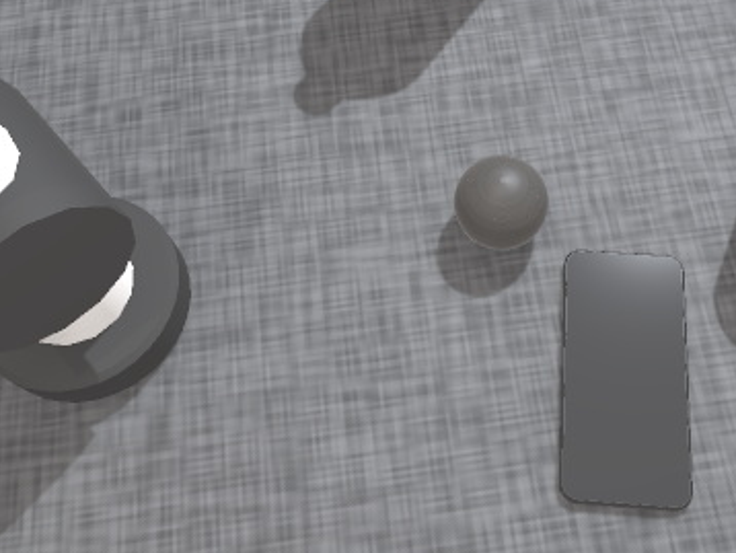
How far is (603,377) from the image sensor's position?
54.9cm

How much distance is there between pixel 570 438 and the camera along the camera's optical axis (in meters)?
0.538

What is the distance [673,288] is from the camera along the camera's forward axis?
56.5cm

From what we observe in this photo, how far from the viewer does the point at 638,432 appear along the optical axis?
535 millimetres

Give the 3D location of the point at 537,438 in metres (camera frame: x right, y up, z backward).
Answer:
(0.103, -0.098, -0.548)

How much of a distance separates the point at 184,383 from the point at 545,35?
35.4cm

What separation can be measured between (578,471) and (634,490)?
33 millimetres

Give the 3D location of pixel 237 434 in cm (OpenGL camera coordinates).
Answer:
(-7.8, -9.6, -56.7)

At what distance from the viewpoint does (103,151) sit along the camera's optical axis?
65.2 centimetres

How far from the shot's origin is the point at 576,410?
21.39 inches

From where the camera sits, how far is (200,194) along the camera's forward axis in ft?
2.073

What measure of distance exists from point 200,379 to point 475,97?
0.270m

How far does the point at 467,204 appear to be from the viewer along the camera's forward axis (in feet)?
1.822
